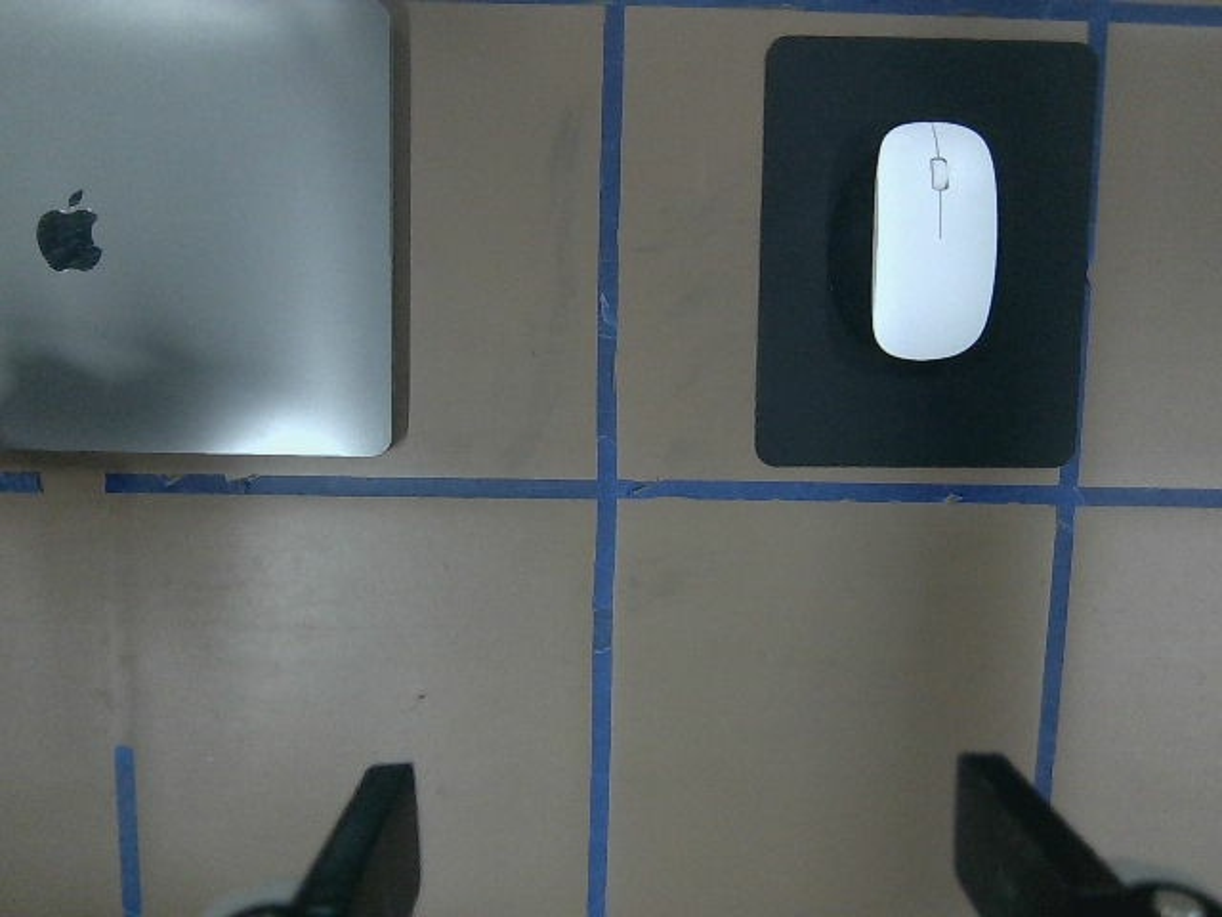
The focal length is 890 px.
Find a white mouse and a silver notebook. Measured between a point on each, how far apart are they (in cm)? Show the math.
White mouse: pixel (936, 182), depth ≈ 41.2 cm
Silver notebook: pixel (197, 144), depth ≈ 41.8 cm
Gap in the image plane ≈ 34.6 cm
Depth gap = 41.8 - 41.2 = 0.6 cm
Straight-line distance = √(gap in the image plane² + depth gap²) = √(34.6² + 0.6²) = 34.6 cm
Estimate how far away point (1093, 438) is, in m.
0.45
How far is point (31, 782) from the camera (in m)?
0.46
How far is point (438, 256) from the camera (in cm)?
43.4
